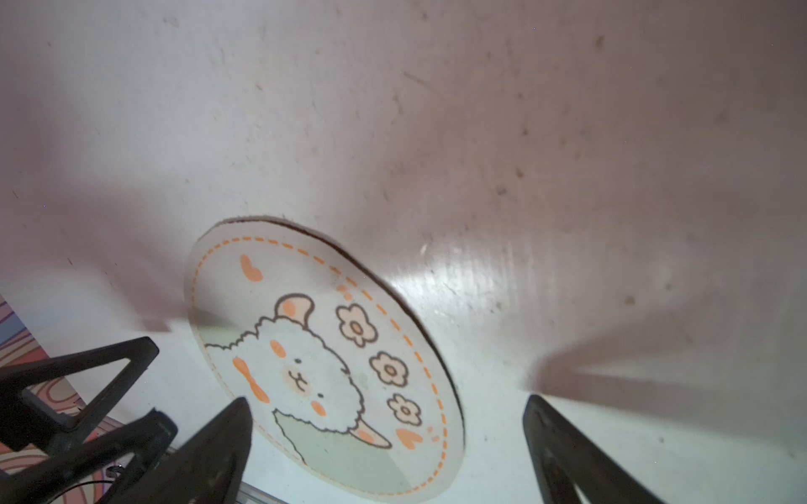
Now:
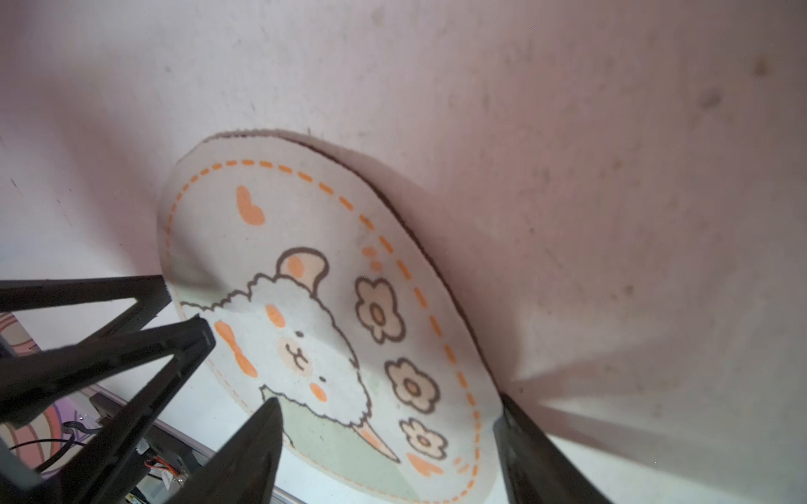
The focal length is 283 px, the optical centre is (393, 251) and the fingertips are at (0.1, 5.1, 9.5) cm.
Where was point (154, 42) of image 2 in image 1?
[177, 165]
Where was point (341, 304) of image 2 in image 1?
[327, 328]
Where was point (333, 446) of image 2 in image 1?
[336, 456]
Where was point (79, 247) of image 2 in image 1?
[122, 308]
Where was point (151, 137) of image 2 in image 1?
[177, 224]
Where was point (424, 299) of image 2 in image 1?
[384, 310]
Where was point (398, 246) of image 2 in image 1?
[359, 281]
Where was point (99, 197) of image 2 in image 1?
[138, 268]
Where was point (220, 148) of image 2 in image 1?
[226, 230]
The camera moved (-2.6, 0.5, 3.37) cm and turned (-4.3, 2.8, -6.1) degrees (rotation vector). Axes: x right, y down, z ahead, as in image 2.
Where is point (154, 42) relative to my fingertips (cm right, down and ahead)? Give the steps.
Same point in image 1: (177, 165)
Lens distortion: small
Corrected for the turn = (177, 165) rotated by (4.3, -2.8, 6.1) degrees = (160, 112)
Shift in y = 112 - 42 = 70 px
Pixels from centre = 112 - 251 = -139 px
Depth = (focal length * move down - pixels from centre * move ahead) / shift = (283 * 0.5 - (-139) * 3.37) / 70 = (141.5 - (-468.43)) / 70 = 609.93 / 70 = 8.7 cm
Right of the camera ≈ -7.4 cm
Down from the camera ≈ -6.0 cm
Offset = (right, down, depth) - fingertips = (-7.4, -6.0, 8.7) - (0.1, 5.1, 9.5) = (-7.5, -11.1, -0.8) cm
Between the fingers? no
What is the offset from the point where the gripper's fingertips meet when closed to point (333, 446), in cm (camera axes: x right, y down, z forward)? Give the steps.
Same point in image 1: (336, 456)
Lens distortion: small
Corrected for the turn = (336, 456) rotated by (4.3, -2.8, 6.1) degrees = (305, 420)
Shift in x = 305 - 333 = -28 px
Pixels from centre = 305 - 393 = -88 px
Depth = (focal length * move right - pixels from centre * move ahead) / shift = (283 * (-2.6) - (-88) * 3.37) / (-28) = (-735.8 - (-296.56)) / (-28) = -439.24 / (-28) = 15.7 cm
Right of the camera ≈ -3.4 cm
Down from the camera ≈ 10.1 cm
Offset = (right, down, depth) - fingertips = (-3.4, 10.1, 15.7) - (0.1, 5.1, 9.5) = (-3.5, 5.0, 6.2) cm
Between the fingers? no
